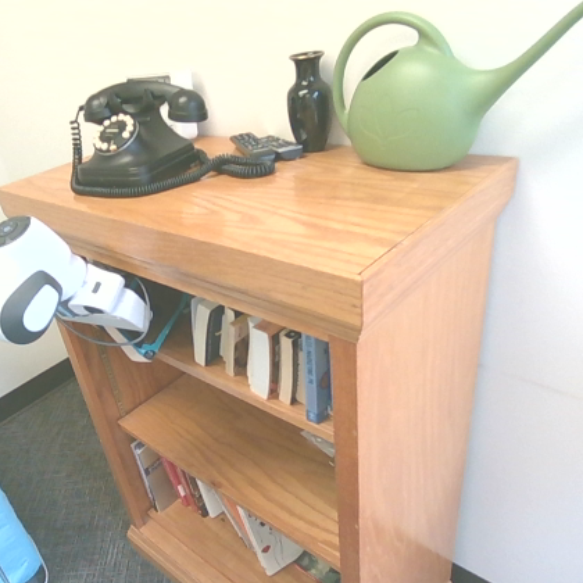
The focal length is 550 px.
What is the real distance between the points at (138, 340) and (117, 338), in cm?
3.8
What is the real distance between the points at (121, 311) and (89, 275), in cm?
7.4
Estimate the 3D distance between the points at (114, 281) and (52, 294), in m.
0.11
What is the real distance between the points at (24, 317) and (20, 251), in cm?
8.9
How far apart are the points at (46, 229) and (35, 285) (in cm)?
8.4
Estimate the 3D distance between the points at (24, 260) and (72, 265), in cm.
8.4
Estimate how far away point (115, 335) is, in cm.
99.5
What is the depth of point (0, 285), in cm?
73.9
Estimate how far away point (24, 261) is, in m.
0.75
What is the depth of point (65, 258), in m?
0.80
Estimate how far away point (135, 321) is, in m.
0.87
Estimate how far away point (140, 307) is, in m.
0.88
